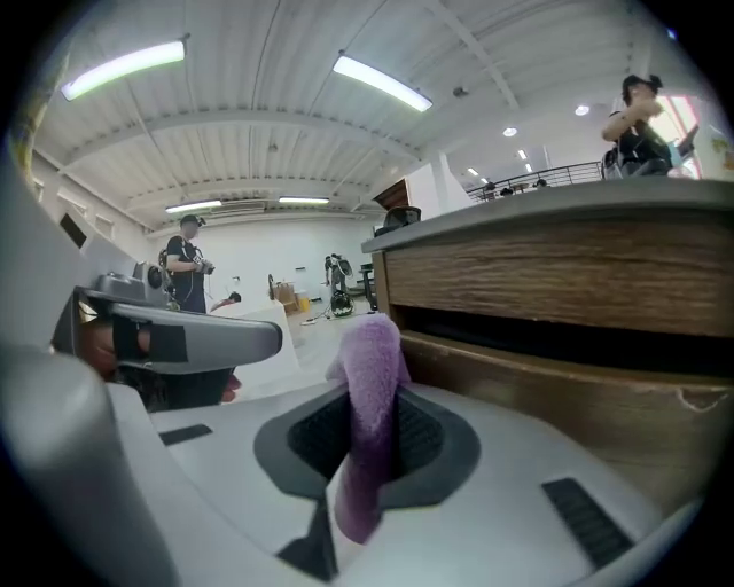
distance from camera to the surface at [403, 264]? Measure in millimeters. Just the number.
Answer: 147
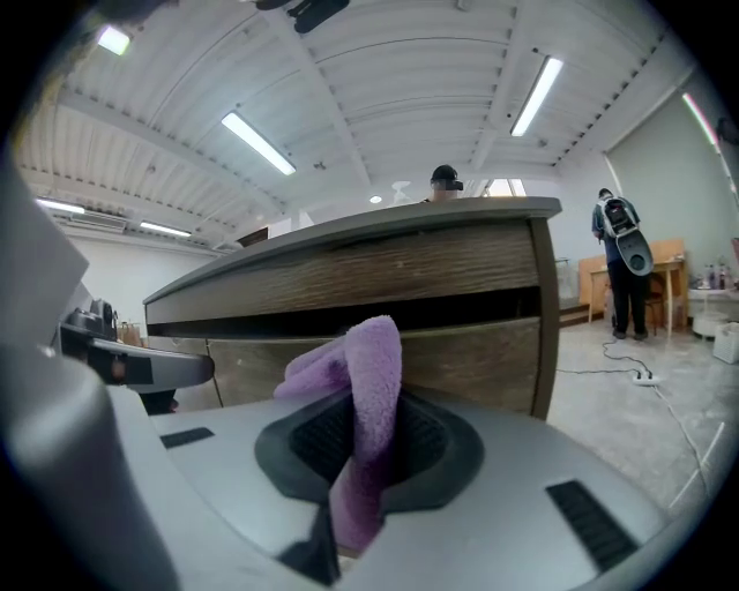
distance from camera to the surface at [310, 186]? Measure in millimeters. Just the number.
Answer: 2791
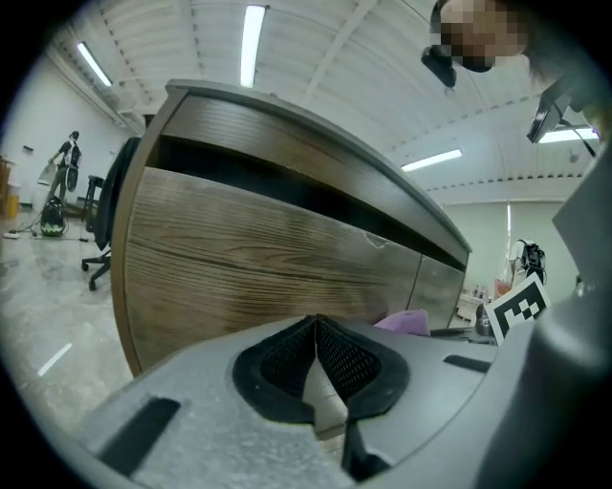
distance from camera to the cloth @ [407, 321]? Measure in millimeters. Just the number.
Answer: 163
